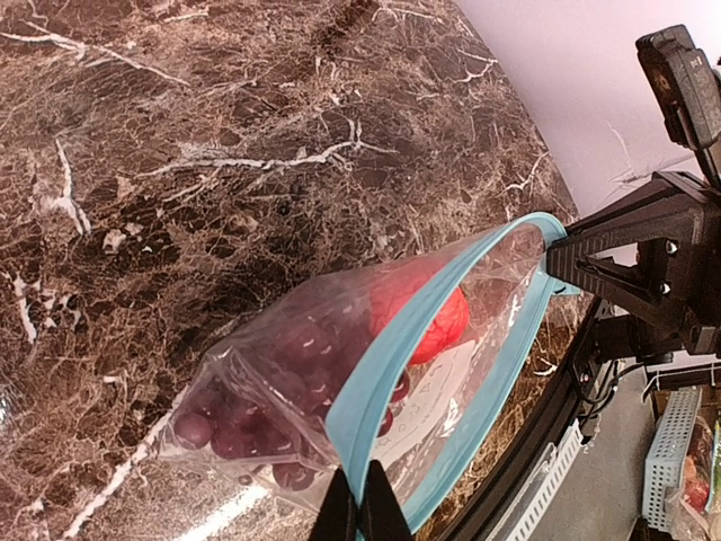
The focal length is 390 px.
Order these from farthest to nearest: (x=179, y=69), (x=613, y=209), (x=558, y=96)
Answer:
(x=558, y=96), (x=179, y=69), (x=613, y=209)

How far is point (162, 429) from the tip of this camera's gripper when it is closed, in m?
0.156

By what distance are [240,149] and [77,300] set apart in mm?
153

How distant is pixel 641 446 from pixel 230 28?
0.926 m

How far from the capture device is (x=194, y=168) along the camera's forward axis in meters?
0.242

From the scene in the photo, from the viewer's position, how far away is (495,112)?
48.3 centimetres

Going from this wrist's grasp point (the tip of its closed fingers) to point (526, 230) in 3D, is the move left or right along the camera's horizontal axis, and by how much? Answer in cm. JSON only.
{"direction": "right", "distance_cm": 7.7}

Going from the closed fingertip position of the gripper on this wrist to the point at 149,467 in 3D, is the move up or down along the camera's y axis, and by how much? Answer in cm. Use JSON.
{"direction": "down", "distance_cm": 5.9}

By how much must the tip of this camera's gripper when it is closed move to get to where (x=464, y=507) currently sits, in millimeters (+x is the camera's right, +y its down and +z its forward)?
(102, 161, 206)

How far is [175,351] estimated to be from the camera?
0.691 ft

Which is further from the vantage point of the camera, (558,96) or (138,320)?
(558,96)

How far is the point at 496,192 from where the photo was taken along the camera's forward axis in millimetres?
429

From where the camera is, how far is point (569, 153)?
22.93 inches

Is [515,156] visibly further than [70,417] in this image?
Yes

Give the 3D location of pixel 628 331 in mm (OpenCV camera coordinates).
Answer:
(381, 82, 432)

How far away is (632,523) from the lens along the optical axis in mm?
508

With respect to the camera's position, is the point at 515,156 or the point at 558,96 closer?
the point at 515,156

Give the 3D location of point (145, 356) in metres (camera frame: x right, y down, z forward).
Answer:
(-0.119, 0.049, 0.200)

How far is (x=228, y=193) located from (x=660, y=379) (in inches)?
33.73

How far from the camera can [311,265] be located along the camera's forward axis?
0.901 feet

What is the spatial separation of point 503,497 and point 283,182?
36.2 cm

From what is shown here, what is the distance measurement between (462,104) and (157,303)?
41.2 cm

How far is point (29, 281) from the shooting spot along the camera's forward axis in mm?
170

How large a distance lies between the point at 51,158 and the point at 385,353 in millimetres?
241

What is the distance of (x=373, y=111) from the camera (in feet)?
1.140

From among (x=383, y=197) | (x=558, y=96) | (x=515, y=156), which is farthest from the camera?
(x=558, y=96)

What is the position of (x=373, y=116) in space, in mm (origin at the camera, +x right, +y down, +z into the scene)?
(21, -147, 346)
